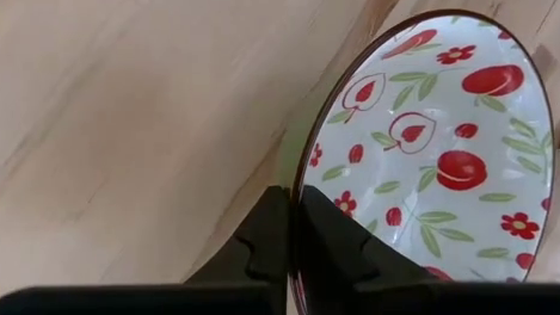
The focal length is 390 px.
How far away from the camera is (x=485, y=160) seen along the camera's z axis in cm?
17.3

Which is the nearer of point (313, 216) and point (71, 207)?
point (313, 216)

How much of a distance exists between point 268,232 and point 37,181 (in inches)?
4.36

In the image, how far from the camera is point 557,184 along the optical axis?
252mm

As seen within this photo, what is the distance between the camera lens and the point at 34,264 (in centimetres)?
14.4

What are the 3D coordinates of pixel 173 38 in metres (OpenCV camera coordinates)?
(-0.043, -0.048, 0.152)

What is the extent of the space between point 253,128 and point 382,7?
0.088 metres

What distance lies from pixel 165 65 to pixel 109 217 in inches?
2.59

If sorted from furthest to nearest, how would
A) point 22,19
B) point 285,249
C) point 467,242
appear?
point 467,242, point 22,19, point 285,249

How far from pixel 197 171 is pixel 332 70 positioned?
0.078 meters

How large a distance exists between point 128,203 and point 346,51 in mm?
120

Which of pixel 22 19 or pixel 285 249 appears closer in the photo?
pixel 285 249

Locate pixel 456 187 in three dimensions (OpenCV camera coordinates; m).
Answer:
(0.078, 0.013, 0.176)

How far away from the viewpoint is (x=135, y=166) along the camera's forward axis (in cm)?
15.4

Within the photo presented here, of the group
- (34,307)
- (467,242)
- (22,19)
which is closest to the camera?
(34,307)

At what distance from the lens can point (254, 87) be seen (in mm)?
169

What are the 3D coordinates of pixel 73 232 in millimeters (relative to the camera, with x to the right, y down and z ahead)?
(-81, 29, 148)

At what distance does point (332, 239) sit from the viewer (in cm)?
7.3

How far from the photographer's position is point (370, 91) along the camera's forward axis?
5.78 inches

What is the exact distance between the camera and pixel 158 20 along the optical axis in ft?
0.489

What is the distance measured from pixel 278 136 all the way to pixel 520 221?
0.352ft

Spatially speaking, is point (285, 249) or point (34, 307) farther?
point (285, 249)

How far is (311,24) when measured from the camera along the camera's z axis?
0.175 meters
